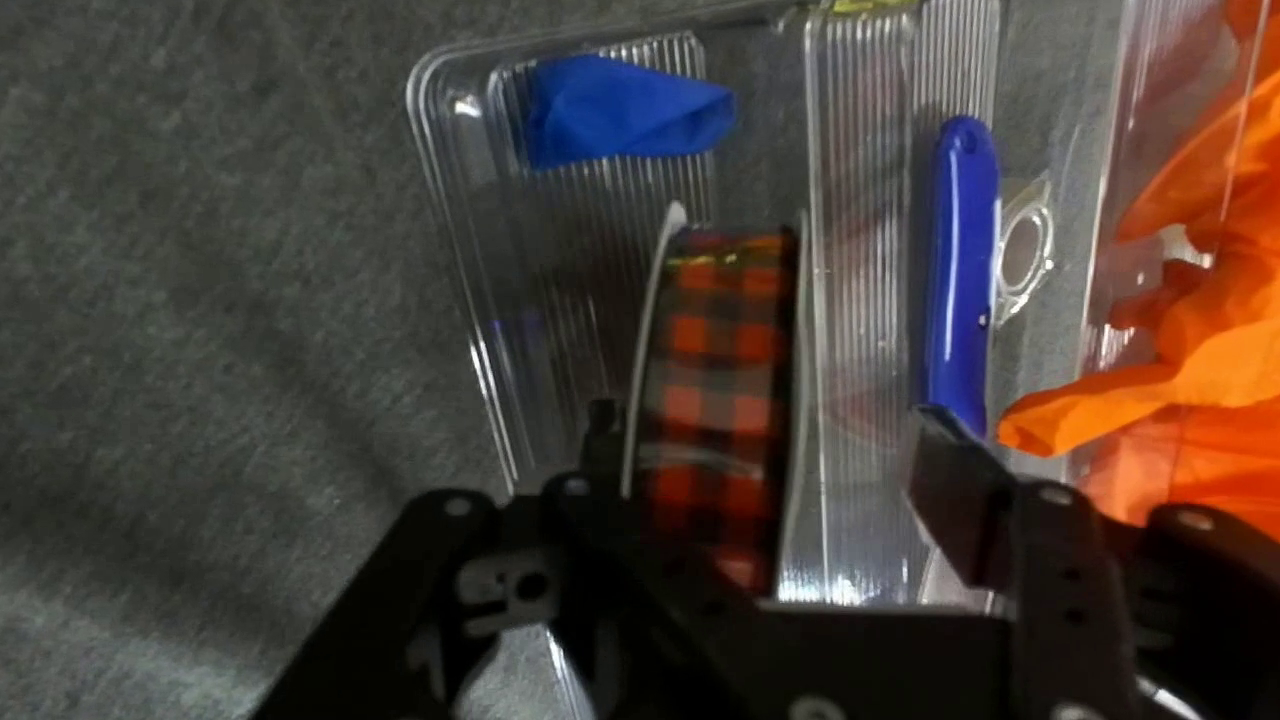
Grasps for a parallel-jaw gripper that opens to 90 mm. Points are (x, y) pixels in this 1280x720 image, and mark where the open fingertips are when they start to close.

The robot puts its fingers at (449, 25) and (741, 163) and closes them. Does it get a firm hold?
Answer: Yes

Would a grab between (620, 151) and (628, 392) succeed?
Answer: No

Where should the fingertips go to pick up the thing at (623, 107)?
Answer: [[608, 2], [623, 202]]

